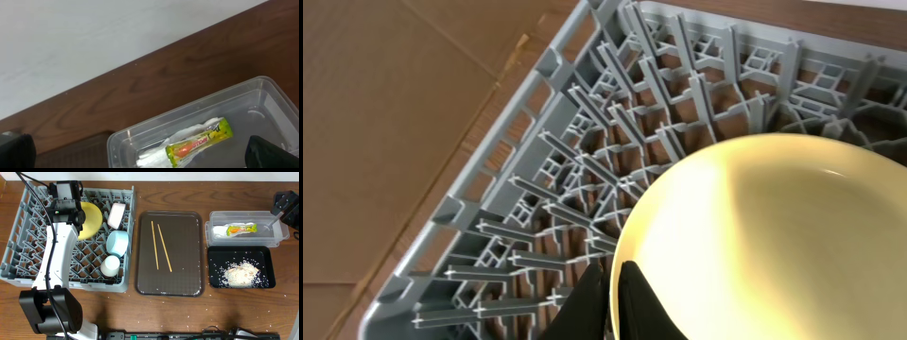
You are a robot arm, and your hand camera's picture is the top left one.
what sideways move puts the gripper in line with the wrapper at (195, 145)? The side offset from the fingertips to the wrapper at (195, 145) works out to 11.3 cm right.
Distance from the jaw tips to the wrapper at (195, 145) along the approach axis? The forward offset of the wrapper at (195, 145) from the gripper's fingertips along the approach axis is 25.7 cm.
